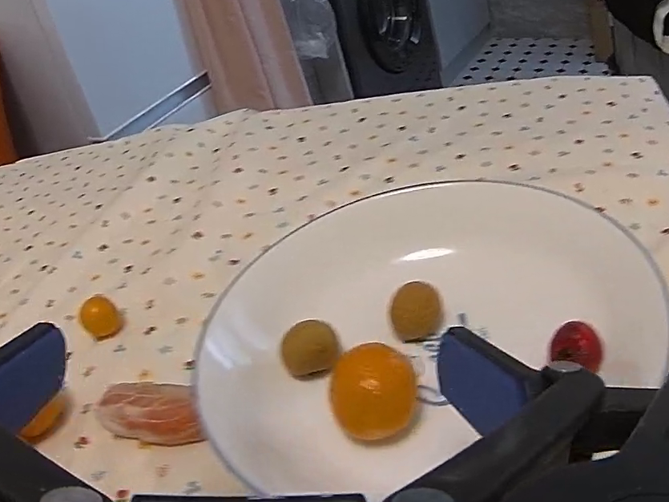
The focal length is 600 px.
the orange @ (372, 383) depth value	219 mm.
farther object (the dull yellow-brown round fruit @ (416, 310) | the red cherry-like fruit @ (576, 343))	The dull yellow-brown round fruit.
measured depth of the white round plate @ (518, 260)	278 mm.
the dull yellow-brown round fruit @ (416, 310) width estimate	25 mm.
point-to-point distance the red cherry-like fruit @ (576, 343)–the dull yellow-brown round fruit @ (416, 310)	78 mm.
